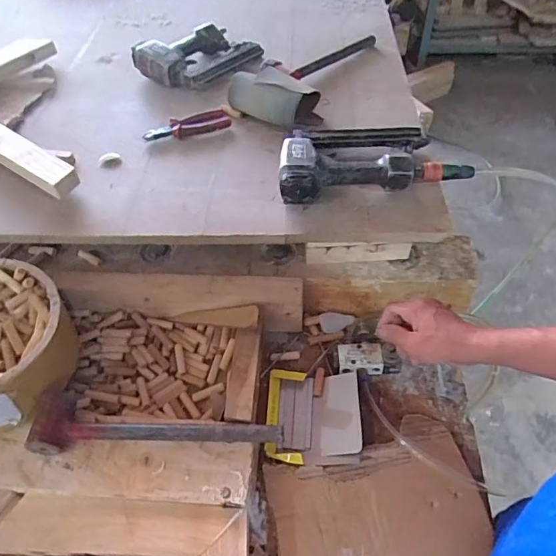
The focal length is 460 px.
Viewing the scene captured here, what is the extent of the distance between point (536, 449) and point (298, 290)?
113.7cm

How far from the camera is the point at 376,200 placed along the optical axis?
26.99 inches

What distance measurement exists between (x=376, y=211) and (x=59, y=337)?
1.675ft

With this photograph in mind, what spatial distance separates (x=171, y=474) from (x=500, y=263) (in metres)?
1.70

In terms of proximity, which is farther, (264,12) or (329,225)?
(264,12)

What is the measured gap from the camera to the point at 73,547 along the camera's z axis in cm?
52.4

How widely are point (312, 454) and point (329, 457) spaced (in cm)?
2.4

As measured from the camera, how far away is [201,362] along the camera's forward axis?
0.71m

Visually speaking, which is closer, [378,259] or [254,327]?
[254,327]

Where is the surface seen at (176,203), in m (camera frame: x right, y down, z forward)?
(-0.156, -0.114, 0.700)

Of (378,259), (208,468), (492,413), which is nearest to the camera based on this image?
(208,468)

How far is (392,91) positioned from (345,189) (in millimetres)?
318

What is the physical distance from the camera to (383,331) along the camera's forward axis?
2.070 feet

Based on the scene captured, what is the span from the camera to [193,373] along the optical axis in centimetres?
70.6

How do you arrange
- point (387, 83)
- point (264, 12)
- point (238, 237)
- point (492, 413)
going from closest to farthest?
point (238, 237) → point (387, 83) → point (264, 12) → point (492, 413)

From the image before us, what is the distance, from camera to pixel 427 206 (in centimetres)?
68.0

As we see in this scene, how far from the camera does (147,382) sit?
27.50 inches

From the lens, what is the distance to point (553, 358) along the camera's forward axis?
485 mm

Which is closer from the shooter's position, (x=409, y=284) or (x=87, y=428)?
(x=87, y=428)

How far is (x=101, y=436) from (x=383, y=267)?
1.519 ft

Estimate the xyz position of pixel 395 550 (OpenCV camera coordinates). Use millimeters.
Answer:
(140, 325, 545)

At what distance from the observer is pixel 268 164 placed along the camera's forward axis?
0.75 m

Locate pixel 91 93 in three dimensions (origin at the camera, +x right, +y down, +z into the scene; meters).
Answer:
(-0.369, -0.365, 0.902)
